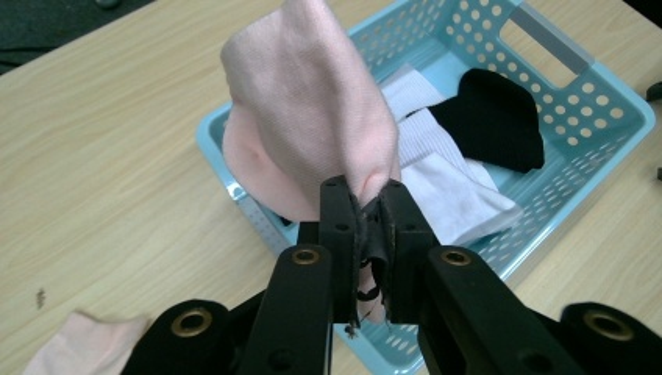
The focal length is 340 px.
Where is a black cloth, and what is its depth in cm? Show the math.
Pixel: (487, 117)
Edges: (459, 85), (539, 168)
Size in the image = √((539 − 459)² + (168 − 85)²) = 115 px
Actual size ≈ 11.5 cm
Distance = focal length × actual size ÷ size in the image = 340 × 11.5 ÷ 115 = 34.0 cm
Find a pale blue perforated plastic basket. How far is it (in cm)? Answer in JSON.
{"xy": [434, 35], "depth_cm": 37.1}
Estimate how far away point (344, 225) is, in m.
0.082
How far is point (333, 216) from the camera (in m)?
0.085
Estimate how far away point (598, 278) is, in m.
0.305
